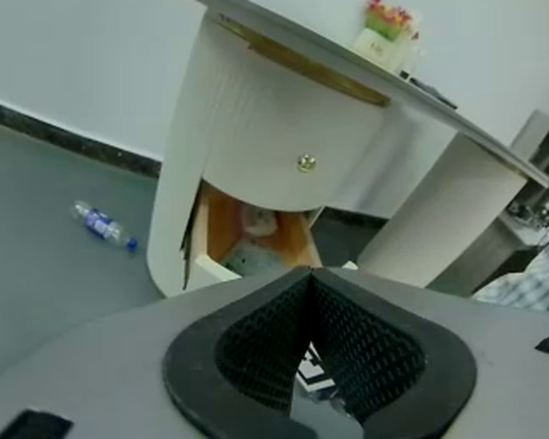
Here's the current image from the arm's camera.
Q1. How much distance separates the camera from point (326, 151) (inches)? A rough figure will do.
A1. 14

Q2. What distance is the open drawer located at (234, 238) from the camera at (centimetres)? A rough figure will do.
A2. 59

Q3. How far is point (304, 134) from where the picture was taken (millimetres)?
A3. 321

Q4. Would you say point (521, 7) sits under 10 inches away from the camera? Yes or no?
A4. No

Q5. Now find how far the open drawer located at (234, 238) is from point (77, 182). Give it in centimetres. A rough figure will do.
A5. 66

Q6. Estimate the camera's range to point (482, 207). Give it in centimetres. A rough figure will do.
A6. 67

